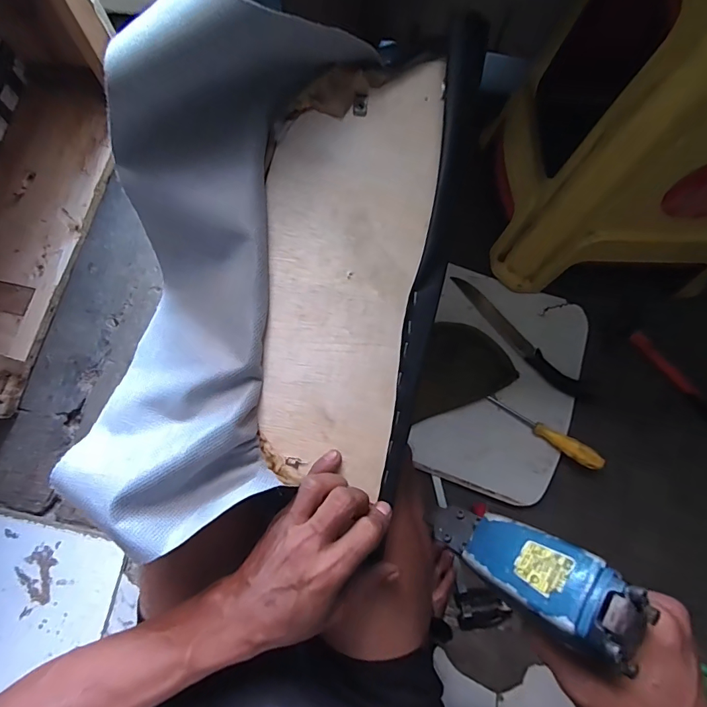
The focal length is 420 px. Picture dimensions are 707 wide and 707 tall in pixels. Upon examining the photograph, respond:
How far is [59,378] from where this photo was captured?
711 millimetres

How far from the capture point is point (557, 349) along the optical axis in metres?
0.756

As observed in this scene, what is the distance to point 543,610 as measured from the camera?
244mm

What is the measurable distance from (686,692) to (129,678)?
353 mm

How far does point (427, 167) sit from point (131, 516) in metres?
0.347

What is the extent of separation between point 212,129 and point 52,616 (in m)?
0.754

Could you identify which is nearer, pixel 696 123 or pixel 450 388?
pixel 696 123

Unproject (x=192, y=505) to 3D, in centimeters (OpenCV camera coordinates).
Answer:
(-12.7, 11.8, 31.8)

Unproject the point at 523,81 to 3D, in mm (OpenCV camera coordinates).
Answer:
(263, -432, 683)

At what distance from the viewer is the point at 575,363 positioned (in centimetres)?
74.5

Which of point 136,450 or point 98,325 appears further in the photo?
point 98,325

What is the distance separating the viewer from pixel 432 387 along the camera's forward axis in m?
0.694

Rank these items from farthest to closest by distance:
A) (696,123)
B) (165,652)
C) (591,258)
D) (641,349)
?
(641,349) > (591,258) > (696,123) > (165,652)

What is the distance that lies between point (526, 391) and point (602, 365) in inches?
5.04

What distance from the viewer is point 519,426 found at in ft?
2.371

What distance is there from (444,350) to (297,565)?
0.448 m

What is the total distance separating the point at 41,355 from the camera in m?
0.714

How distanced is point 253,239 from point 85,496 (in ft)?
0.748

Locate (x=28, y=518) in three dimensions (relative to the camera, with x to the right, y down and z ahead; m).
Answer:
(-0.545, 0.275, 0.657)

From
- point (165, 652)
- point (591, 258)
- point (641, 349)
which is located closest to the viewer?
point (165, 652)

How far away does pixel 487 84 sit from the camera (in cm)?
71.4

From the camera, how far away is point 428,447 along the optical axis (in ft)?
2.311

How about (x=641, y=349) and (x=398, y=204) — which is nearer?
(x=398, y=204)
